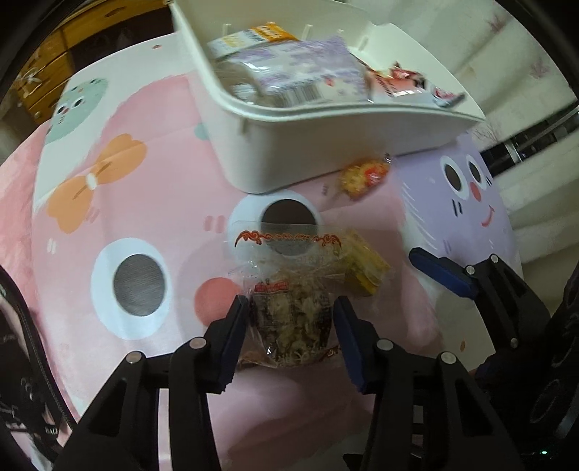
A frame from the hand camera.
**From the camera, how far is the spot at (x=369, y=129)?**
The camera is 10.7 cm from the spot at (x=369, y=129).

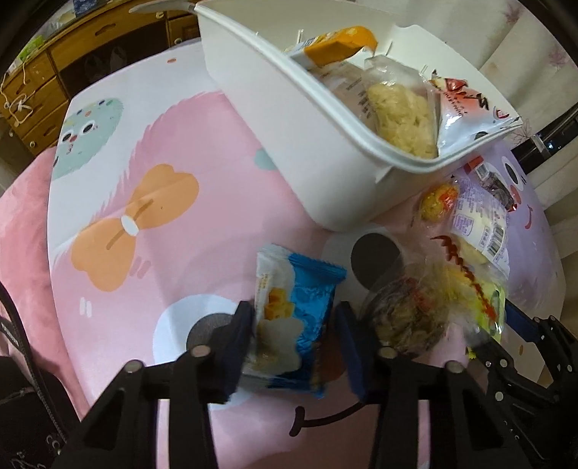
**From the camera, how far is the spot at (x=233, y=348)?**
The camera is 7.4 cm from the spot at (x=233, y=348).

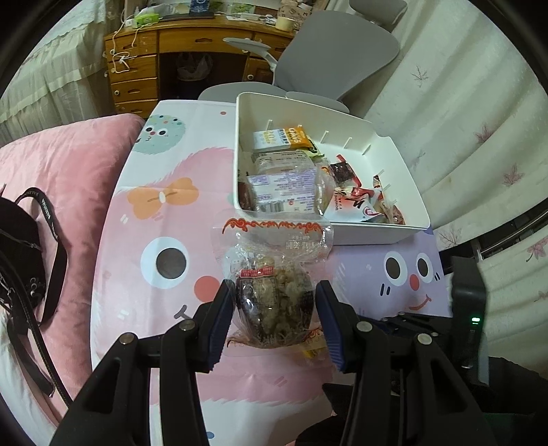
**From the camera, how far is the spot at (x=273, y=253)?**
The camera is 12.3 cm from the spot at (x=273, y=253).

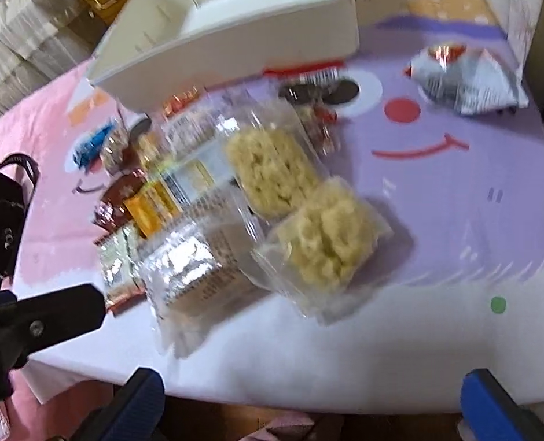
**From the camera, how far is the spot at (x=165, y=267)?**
The camera is 26.4 cm from the spot at (x=165, y=267).

